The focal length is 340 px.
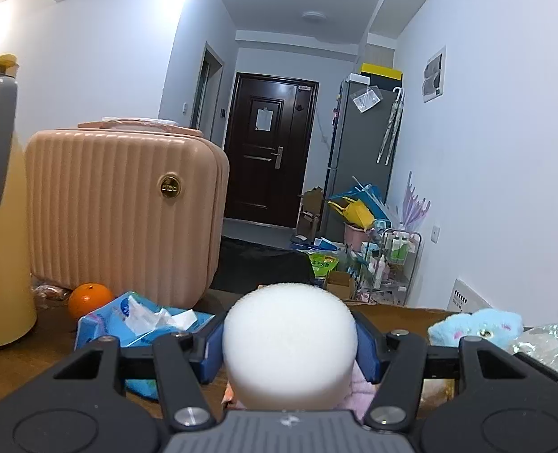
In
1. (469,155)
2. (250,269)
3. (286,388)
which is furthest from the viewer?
(469,155)

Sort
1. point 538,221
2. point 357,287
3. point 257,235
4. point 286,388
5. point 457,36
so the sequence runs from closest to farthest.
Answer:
point 286,388, point 538,221, point 457,36, point 357,287, point 257,235

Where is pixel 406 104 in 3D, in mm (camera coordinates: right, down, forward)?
(1088, -1059, 2612)

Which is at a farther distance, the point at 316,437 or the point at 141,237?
the point at 141,237

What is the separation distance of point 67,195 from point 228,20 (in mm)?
4124

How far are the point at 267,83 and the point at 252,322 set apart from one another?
4.841 meters

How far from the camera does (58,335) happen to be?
323mm

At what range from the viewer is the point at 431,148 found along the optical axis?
1.969m

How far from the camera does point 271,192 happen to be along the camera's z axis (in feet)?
15.667

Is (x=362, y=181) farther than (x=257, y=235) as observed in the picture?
No

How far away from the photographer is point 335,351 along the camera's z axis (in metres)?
0.109

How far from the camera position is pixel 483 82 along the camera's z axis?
4.298 feet

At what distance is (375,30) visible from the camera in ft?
10.240

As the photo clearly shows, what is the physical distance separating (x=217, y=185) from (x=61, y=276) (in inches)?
10.55

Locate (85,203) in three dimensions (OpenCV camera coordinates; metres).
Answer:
(-0.254, -0.032, 0.388)

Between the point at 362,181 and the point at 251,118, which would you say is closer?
the point at 362,181

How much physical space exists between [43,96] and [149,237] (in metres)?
3.191

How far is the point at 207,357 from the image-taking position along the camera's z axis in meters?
0.098

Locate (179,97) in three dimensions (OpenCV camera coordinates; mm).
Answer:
(-912, -1177, 2822)

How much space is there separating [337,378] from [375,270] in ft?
6.680

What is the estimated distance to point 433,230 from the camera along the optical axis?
70.75 inches

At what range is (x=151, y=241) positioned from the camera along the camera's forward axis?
1.299 feet

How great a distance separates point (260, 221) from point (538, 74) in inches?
166.33
